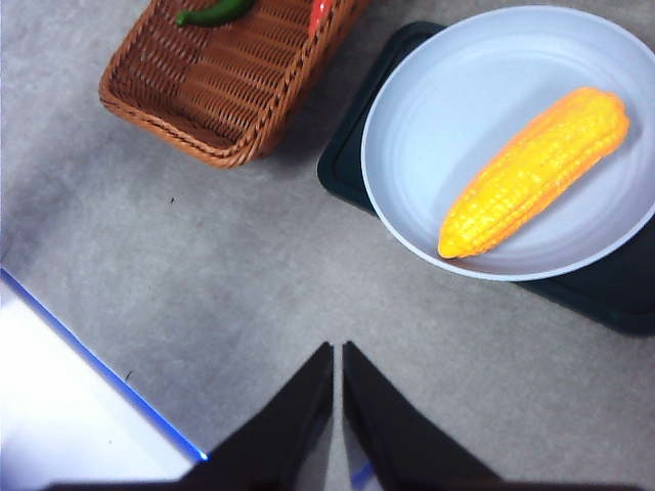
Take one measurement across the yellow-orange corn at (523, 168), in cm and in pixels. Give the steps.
Actual span ≈ 4.4 cm
Edges: (504, 146), (550, 201)
Apparent span = sqrt((550 - 504)^2 + (201 - 146)^2) = 72 px
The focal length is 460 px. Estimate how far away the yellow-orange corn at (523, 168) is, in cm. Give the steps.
Distance from the camera = focal length * actual span / apparent span = 460 * 4.4 / 72 = 28.1 cm
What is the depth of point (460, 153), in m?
0.34
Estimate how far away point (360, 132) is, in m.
0.38
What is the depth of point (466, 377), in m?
0.30
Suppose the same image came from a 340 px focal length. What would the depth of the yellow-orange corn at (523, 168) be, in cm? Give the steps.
Distance from the camera = focal length * actual span / apparent span = 340 * 4.4 / 72 = 20.8 cm
